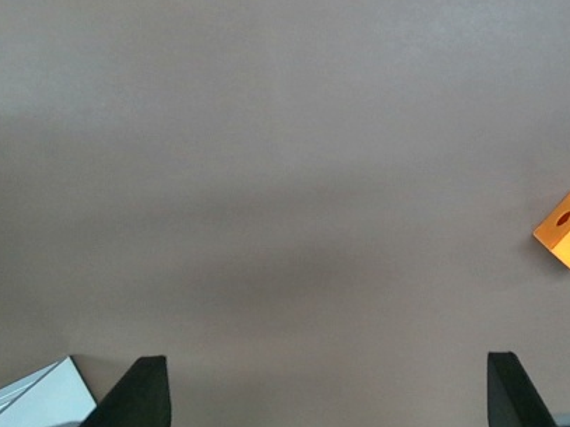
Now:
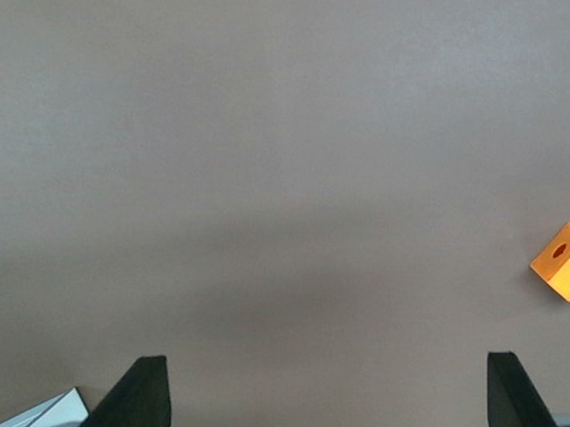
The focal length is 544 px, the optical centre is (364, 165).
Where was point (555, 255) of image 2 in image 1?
[559, 223]
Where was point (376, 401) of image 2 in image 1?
[374, 370]
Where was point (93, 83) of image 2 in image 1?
[79, 44]
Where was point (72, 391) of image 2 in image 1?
[66, 359]
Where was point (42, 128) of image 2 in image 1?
[28, 91]
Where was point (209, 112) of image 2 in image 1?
[201, 75]
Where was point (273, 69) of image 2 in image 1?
[268, 29]
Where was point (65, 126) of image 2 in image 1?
[51, 89]
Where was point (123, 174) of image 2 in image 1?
[113, 139]
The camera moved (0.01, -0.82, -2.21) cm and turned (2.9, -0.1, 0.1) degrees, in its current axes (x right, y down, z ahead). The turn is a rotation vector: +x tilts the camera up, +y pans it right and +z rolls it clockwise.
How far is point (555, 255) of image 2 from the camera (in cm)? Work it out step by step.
Same point in image 1: (559, 223)
Lens distortion: small
With the camera's turn undone = (559, 223) rotated by (-2.9, 0.1, -0.1) degrees = (562, 251)
Shift in x = 562 − 555 = 7 px, too small to triangulate
Estimated depth ≈ 60.6 cm
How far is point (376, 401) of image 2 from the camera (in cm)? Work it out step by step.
Same point in image 1: (374, 370)
Lens distortion: small
With the camera's turn undone = (374, 370) rotated by (-2.9, 0.1, -0.1) degrees = (376, 402)
Shift in y = 402 − 401 = 1 px, too small to triangulate
Estimated depth ≈ 66.9 cm
